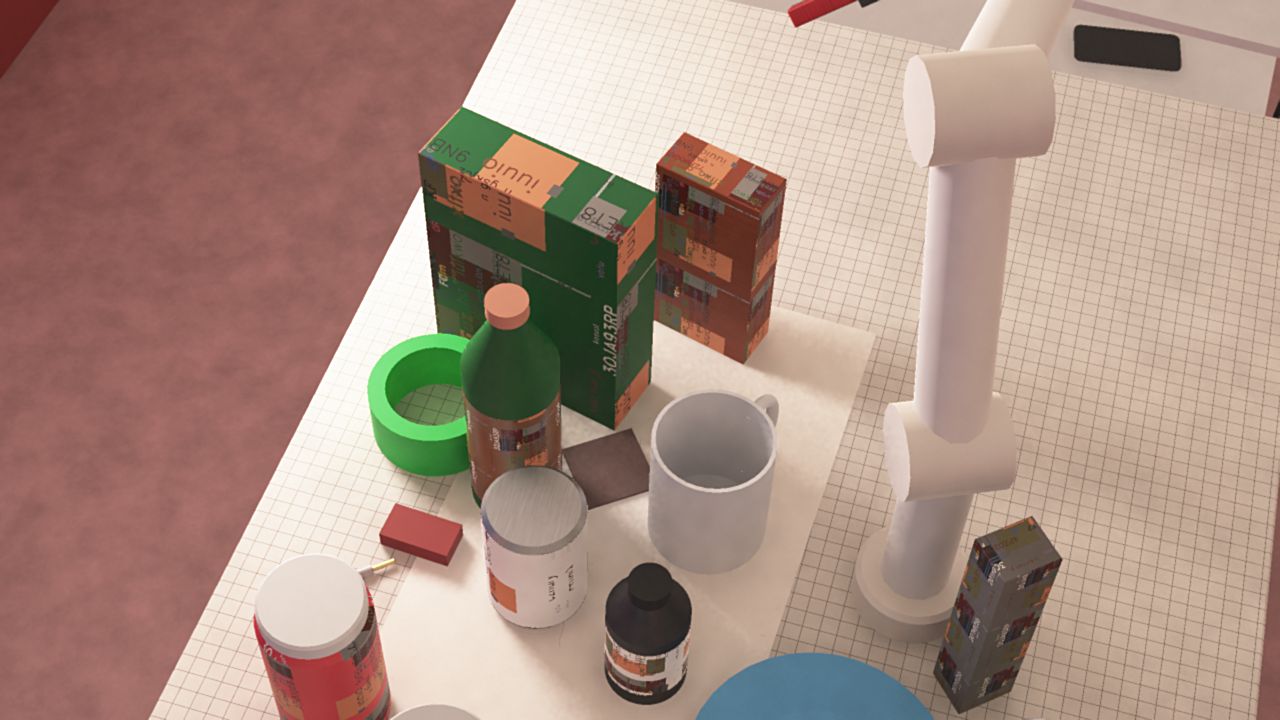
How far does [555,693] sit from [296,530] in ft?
0.79

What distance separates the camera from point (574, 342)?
1.37 metres

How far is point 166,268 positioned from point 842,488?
153.5 centimetres

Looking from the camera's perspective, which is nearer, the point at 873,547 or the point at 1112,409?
the point at 873,547

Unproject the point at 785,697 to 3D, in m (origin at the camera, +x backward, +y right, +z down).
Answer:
(-1.280, 0.103, 0.239)

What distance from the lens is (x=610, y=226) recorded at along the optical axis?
1262mm

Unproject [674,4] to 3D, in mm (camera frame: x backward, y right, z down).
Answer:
(-1739, 33, -342)

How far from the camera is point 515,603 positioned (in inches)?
50.80

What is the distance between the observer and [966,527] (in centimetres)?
138.1

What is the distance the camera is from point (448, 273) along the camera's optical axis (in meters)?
1.39

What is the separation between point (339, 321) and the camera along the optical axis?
260.2 centimetres

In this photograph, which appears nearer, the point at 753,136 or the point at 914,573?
the point at 914,573

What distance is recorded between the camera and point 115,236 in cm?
269.2

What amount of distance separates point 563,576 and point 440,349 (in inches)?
9.51

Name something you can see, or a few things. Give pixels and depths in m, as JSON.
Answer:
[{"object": "box", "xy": [716, 246], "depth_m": 1.383}, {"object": "tile", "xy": [609, 468], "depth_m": 1.403}]

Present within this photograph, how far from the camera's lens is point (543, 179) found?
1.29 meters

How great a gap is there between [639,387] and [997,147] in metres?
0.47
